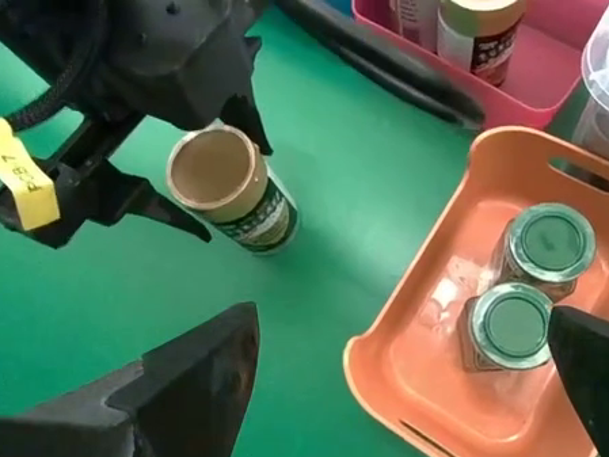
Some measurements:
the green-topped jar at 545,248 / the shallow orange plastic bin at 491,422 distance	14.3 centimeters
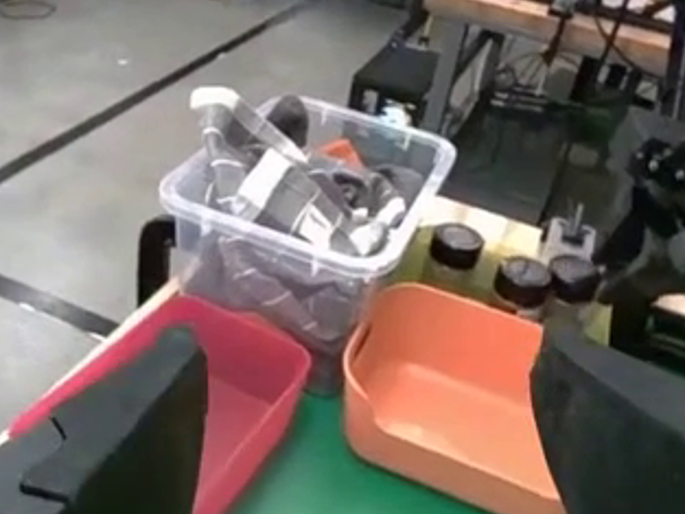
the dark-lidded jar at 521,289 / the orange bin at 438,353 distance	8.9 centimeters
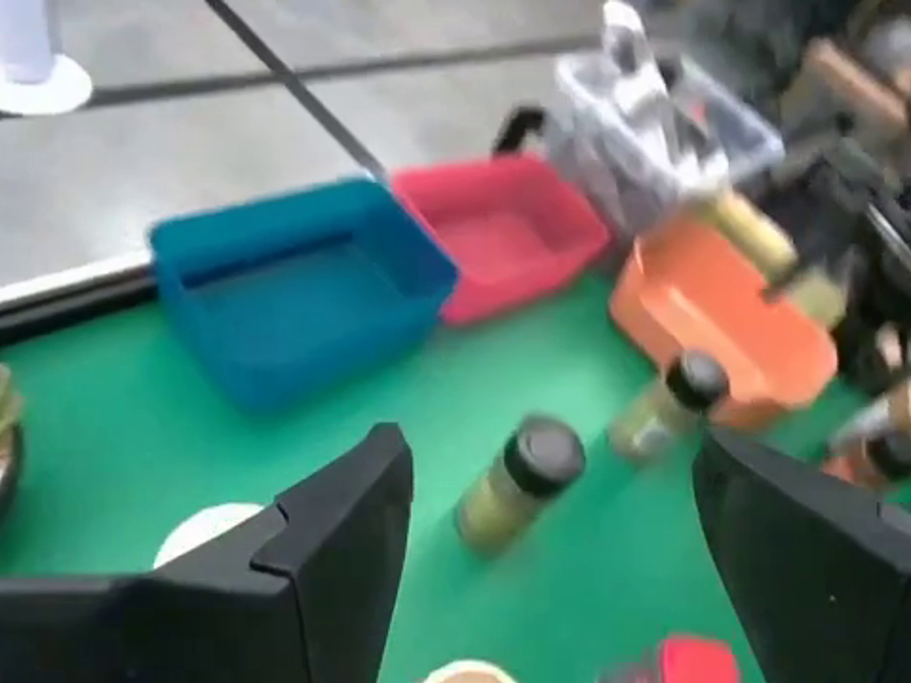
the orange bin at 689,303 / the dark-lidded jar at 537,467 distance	39.2 centimeters
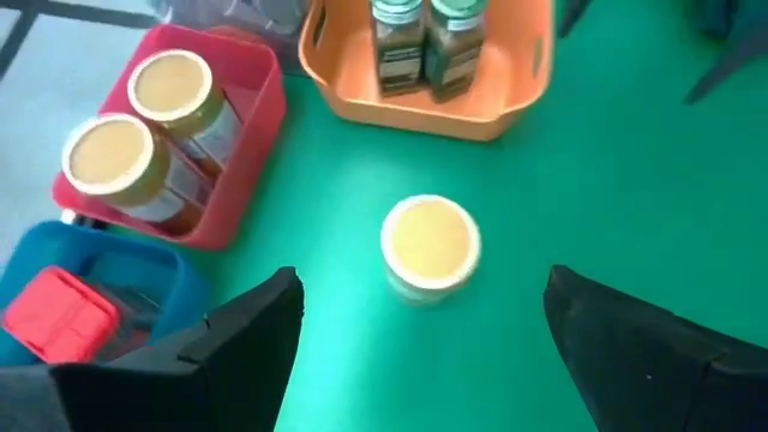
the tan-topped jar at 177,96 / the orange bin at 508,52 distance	31.6 centimeters
